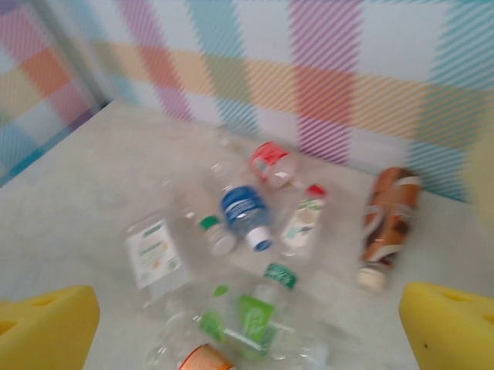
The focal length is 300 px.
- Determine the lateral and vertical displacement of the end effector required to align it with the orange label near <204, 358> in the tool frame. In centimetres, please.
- 4.2 centimeters to the left, 22.6 centimeters down
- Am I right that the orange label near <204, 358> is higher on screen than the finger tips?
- no
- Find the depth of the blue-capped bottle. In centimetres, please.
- 41.8 centimeters
